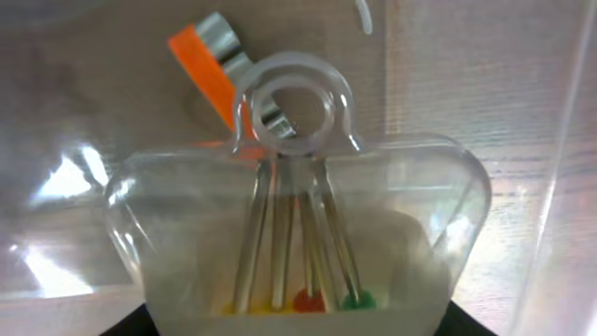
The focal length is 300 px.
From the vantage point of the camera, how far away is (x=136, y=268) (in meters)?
0.176

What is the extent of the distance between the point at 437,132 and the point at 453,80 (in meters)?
0.024

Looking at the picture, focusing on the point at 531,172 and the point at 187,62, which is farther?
the point at 531,172

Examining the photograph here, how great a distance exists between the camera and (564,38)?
0.132 m

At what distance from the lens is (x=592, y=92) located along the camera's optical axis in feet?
0.461

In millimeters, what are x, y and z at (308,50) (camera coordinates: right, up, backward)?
(6, 51, -133)

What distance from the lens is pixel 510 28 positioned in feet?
0.427

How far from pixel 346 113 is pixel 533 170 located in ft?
0.336

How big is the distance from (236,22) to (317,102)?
49 mm

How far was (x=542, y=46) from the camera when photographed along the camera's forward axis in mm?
133

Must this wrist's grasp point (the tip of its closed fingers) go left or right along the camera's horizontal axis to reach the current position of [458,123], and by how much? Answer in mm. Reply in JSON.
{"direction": "right", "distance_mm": 79}

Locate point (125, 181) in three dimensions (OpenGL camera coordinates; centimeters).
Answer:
(-8.9, -0.8, -15.7)

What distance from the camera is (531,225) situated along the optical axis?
6.54 inches

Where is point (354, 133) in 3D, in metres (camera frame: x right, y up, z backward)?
(0.029, 0.016, -0.147)

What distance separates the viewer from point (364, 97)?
14.1cm

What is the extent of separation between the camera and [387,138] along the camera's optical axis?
0.148 metres

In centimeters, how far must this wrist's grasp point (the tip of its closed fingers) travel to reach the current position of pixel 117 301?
14.9

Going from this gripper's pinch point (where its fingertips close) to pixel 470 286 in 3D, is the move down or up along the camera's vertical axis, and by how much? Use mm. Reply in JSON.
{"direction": "down", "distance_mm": 37}

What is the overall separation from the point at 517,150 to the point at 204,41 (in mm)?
155

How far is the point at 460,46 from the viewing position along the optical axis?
0.133 metres

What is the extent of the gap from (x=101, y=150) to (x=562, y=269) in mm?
265

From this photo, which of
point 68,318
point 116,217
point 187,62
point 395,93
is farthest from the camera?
point 68,318

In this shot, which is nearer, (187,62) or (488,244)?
(187,62)

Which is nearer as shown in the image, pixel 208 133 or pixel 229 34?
pixel 229 34

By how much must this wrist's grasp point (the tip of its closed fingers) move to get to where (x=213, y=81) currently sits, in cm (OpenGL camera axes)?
(-3.2, 6.8, -2.5)

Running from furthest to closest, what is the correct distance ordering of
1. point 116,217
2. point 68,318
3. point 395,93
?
point 68,318, point 116,217, point 395,93

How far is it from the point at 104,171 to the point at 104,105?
34 mm
